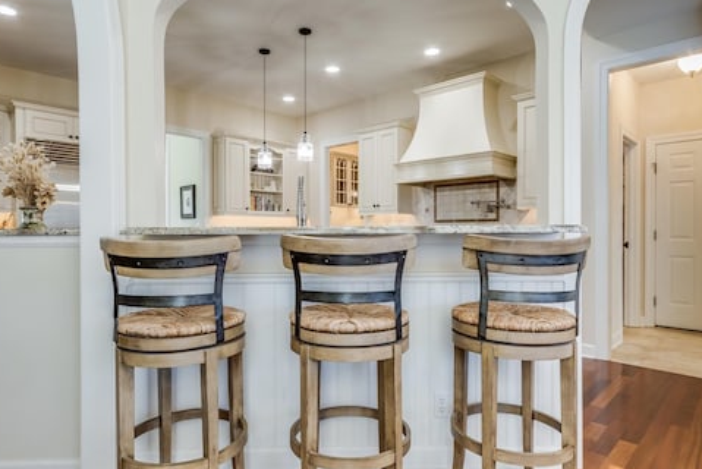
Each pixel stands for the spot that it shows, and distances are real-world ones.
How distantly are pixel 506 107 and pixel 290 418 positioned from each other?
368cm

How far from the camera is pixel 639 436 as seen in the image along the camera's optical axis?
242 cm

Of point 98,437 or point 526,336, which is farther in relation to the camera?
point 98,437

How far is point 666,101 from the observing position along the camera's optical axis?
16.5 feet

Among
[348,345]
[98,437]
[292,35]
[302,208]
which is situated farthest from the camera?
[292,35]

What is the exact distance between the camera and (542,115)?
6.97 ft

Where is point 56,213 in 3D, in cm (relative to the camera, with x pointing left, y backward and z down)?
(161, -253, -11)

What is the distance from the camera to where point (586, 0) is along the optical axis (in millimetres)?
2075

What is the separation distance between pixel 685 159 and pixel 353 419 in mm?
4833

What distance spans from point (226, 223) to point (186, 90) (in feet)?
5.55

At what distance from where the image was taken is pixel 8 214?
4607mm

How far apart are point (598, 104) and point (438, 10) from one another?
1.50 m

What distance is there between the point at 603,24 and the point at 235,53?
3191 mm

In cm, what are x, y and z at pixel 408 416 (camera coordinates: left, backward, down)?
(-26, -208, 83)

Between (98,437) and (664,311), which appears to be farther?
(664,311)

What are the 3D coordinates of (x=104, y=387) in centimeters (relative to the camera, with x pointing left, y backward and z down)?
(103, -192, 64)

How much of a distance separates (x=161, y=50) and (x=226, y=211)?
3.74m

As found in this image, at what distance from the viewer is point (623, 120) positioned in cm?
459

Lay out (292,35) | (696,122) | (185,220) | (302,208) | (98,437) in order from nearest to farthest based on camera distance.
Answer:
(98,437)
(302,208)
(292,35)
(696,122)
(185,220)

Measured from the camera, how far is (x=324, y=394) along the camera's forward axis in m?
2.08

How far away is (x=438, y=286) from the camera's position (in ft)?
6.82

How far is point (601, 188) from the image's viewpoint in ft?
12.3

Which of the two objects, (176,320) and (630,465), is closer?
(176,320)
